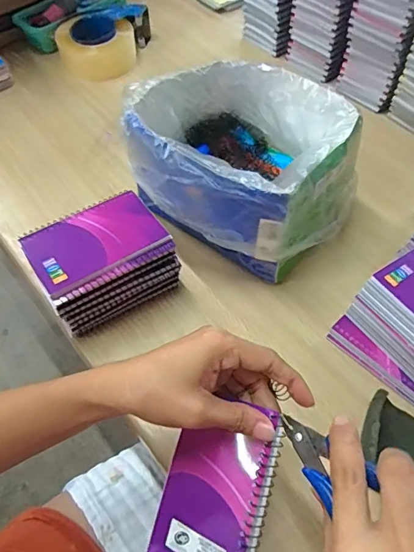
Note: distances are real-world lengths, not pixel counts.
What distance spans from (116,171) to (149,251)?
264 mm

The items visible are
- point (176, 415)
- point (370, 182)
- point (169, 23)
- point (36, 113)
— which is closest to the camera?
point (176, 415)

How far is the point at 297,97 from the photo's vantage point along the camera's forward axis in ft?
1.759

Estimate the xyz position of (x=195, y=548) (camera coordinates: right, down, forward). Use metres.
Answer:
(-0.008, 0.188, 0.306)

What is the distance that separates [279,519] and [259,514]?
0.329ft

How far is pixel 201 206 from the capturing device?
1.491ft

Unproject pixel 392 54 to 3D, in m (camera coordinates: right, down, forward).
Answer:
(0.270, -0.323, 0.644)

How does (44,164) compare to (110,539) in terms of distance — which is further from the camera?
(44,164)

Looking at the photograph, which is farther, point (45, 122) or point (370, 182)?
point (45, 122)

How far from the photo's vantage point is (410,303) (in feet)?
1.354

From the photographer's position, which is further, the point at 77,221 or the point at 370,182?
the point at 370,182

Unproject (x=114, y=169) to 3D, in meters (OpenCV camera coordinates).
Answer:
(-0.136, -0.157, 0.653)

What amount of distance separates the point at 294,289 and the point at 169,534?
288mm

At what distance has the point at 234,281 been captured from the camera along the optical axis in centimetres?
52.1

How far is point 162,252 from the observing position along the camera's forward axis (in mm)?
445

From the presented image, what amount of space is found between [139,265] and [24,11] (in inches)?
27.30

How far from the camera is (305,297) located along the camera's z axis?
19.99 inches

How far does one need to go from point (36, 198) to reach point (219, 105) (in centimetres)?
28.3

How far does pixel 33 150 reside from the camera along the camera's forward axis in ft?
2.294

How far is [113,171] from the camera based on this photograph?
0.652 metres

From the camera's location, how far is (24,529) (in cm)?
51.3

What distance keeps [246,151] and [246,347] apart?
1.200 ft

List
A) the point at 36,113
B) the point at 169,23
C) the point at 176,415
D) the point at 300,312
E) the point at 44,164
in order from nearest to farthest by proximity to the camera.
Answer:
1. the point at 176,415
2. the point at 300,312
3. the point at 44,164
4. the point at 36,113
5. the point at 169,23
